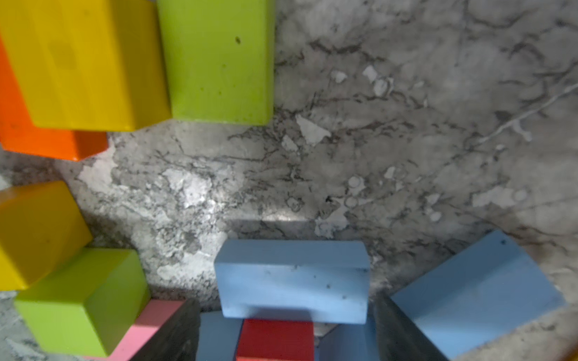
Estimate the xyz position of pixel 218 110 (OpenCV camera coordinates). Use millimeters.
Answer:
(-21, -20, 70)

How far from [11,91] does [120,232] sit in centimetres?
6.2

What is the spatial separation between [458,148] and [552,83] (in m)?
0.030

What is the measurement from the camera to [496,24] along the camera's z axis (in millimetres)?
69

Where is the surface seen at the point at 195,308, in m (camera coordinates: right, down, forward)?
(-0.036, 0.046, 0.091)

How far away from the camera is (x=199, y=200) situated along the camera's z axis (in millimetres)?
101

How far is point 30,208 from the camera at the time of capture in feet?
0.292

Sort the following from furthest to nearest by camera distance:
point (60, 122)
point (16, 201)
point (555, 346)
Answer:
point (555, 346) → point (16, 201) → point (60, 122)

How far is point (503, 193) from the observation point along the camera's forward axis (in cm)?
8.7

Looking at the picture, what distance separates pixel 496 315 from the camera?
0.293ft

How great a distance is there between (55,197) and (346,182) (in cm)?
12.0

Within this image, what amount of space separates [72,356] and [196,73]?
0.199 metres

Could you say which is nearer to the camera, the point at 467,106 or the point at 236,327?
the point at 467,106

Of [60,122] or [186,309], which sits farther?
[186,309]

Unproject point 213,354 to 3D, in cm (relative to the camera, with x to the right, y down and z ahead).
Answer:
(-3.3, 7.0, 10.2)

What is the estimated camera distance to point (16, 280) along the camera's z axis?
8.5 cm

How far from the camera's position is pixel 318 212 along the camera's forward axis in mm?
97

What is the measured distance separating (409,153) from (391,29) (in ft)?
0.125

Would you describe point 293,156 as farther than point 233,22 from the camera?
Yes

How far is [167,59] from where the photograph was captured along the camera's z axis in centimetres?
6.6

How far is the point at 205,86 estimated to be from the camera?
0.068 m

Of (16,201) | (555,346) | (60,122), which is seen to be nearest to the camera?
(60,122)
